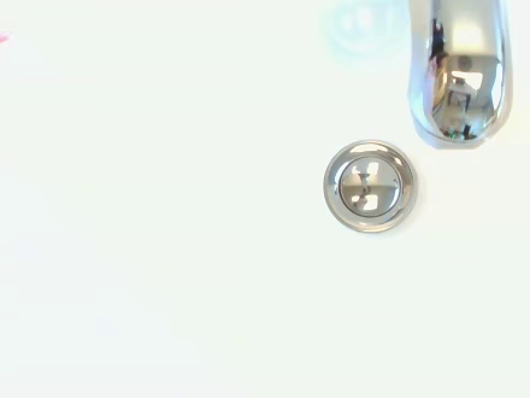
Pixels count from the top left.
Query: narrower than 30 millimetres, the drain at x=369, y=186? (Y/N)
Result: N
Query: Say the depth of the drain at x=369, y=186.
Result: Close to 462 millimetres.
